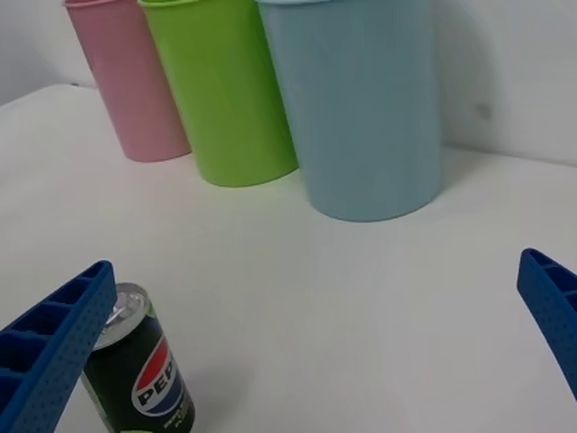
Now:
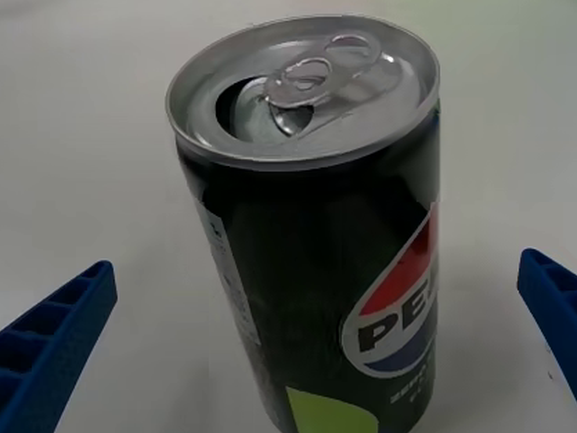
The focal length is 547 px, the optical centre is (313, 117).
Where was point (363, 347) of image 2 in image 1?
[142, 404]
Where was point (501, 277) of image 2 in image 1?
[230, 367]
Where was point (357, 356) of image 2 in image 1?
[141, 408]
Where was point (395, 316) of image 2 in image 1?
[151, 389]
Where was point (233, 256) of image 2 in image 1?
[88, 380]
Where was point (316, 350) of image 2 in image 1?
[125, 409]
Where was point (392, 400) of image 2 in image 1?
[165, 426]
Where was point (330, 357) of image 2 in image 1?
[131, 411]
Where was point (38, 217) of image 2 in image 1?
out of view
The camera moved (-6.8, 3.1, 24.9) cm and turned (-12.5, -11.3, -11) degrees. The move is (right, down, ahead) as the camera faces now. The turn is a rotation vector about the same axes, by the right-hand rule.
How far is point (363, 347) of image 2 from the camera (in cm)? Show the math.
Same point in image 1: (142, 404)
Lens distortion: small
With the camera's turn undone = (142, 404) rotated by (12.5, 11.3, 11) degrees = (229, 234)
Shift in x = 229 - 363 = -134 px
Pixels from centre = 229 - 313 = -84 px
Depth = (focal length * move right - pixels from centre * move ahead) / shift = (547 * (-6.8) - (-84) * 24.9) / (-134) = (-3719.6 - (-2091.6)) / (-134) = -1628 / (-134) = 12.1 cm
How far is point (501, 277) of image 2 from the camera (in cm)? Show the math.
Same point in image 1: (230, 367)
Lens distortion: small
With the camera's turn undone = (230, 367) rotated by (12.5, 11.3, 11) degrees = (309, 223)
Shift in x = 309 - 501 = -192 px
Pixels from centre = 309 - 313 = -4 px
Depth = (focal length * move right - pixels from centre * move ahead) / shift = (547 * (-6.8) - (-4) * 24.9) / (-192) = (-3719.6 - (-99.6)) / (-192) = -3620 / (-192) = 18.9 cm
